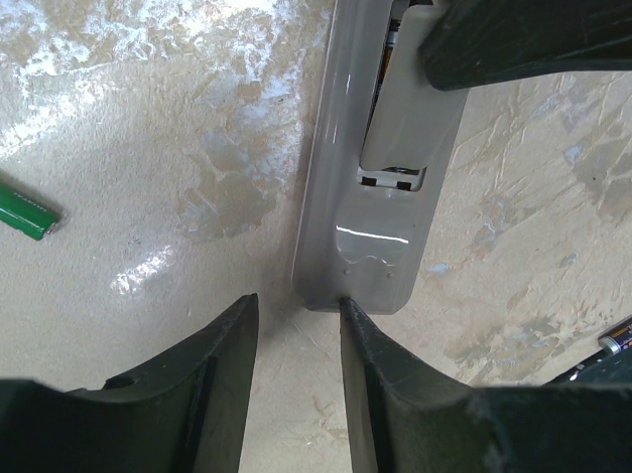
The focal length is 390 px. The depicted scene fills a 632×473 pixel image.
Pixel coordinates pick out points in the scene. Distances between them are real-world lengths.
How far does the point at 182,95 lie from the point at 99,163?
0.04 m

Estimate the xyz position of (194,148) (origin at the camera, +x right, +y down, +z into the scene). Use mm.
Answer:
(-42, -31, 137)

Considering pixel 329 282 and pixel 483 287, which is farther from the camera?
pixel 483 287

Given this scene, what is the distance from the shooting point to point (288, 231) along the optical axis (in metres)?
0.15

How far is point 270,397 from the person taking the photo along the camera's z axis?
7.24 inches

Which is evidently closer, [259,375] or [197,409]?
[197,409]

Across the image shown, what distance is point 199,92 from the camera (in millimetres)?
131

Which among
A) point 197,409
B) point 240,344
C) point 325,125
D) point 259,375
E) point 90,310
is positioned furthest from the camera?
point 259,375

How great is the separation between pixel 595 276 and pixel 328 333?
140mm

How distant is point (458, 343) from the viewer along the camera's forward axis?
0.20 metres

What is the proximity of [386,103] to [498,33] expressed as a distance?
36 mm

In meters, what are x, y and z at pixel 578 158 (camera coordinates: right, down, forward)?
(0.115, -0.034, 0.169)

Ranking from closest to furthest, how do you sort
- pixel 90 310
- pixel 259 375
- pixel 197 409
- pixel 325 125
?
pixel 197 409 < pixel 325 125 < pixel 90 310 < pixel 259 375

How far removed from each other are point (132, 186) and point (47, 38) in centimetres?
4.9

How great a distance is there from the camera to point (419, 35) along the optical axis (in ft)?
0.29

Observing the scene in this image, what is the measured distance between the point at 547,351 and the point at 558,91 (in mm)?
136

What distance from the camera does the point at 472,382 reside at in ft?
0.68

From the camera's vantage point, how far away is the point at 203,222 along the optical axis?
0.15m

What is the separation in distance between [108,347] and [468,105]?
0.17 meters

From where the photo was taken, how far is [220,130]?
5.38 inches

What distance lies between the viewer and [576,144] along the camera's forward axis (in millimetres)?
166

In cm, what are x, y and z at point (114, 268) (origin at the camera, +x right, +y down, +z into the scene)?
(-7.6, 1.2, 14.7)

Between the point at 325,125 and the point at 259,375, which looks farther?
the point at 259,375
